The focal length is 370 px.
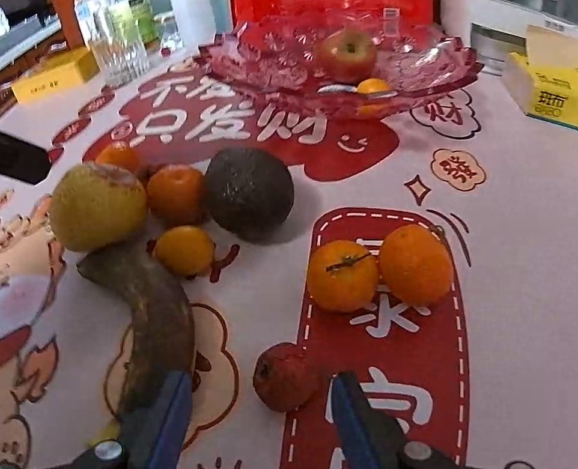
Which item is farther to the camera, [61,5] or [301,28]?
[61,5]

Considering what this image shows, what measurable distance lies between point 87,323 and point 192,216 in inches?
4.00

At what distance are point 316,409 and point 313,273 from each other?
7.0 cm

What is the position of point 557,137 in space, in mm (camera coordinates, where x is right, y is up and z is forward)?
(303, 121, 323)

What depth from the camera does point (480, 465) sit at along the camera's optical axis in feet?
0.447

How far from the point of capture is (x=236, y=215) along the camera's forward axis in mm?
211

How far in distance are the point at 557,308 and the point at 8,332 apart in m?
0.386

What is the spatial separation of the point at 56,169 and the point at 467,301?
0.407 m

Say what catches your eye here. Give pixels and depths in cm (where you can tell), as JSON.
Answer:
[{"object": "blackened banana", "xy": [154, 319], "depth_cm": 17.5}, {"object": "yellow tissue box", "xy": [560, 90]}, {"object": "small red fruit", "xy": [282, 377], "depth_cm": 15.4}]

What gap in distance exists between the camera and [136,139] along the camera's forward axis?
1.171ft

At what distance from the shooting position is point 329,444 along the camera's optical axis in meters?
0.153

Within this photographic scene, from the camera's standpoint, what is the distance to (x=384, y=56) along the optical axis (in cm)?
39.5

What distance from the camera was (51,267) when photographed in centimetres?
24.5

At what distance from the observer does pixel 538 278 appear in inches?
8.14

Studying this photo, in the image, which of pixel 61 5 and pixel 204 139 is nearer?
pixel 204 139

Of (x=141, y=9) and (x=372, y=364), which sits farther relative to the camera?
(x=141, y=9)

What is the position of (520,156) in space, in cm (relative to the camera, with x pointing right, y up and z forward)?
(22.0, 8.1, 29.6)

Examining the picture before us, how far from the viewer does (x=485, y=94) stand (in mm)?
381
